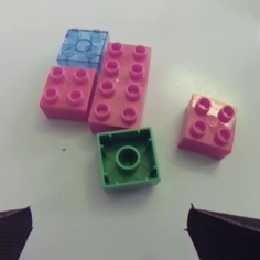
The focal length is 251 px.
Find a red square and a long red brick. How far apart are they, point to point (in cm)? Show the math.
Red square: pixel (66, 92), depth ≈ 15.4 cm
Long red brick: pixel (119, 84), depth ≈ 15.3 cm
Gap across the image ≈ 3.4 cm
Depth gap = 15.4 - 15.3 = 0.1 cm
Total distance = √(gap across the image² + depth gap²) = √(3.4² + 0.1²) = 3.4 cm
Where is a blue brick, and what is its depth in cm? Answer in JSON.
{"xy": [83, 46], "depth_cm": 16.6}
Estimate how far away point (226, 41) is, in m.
0.182
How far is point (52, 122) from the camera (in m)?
0.170
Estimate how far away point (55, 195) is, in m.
0.155
